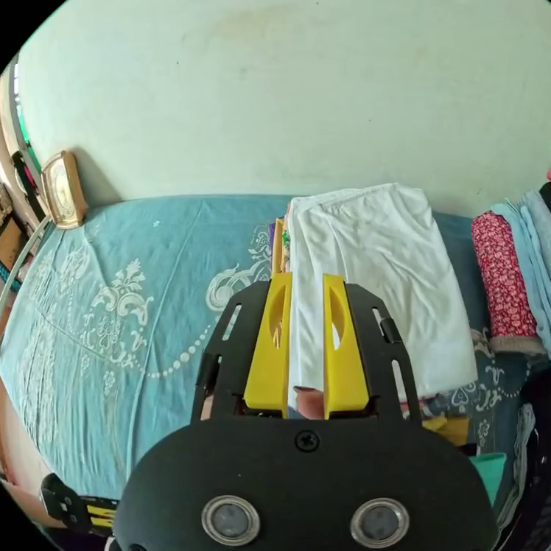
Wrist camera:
distance from camera to the spot at pixel (144, 177)?
1) 103 cm 2) 154 cm 3) 68 cm
Answer:
3
For this image, determine the depth of the spot at pixel (339, 114).
1) 74 cm 2) 40 cm
Answer:
2
Give me the range from the camera to the spot at pixel (200, 268).
1) 50 cm 2) 23 cm
Answer:
1
What's the depth of the spot at pixel (292, 174) in this frame?
1) 94 cm 2) 58 cm
Answer:
2
how far away is the spot at pixel (144, 177) from the spot at pixel (464, 135)
1) 34 cm 2) 107 cm 3) 49 cm 4) 73 cm
Answer:
2
Tell me if the spot at pixel (395, 218) is nearer to the camera than 30 cm.
1) No 2) Yes
Answer:
1
Along the viewing direction, how far away is the spot at pixel (362, 117)?
1) 23 cm 2) 8 cm 3) 39 cm 4) 14 cm
Answer:
3
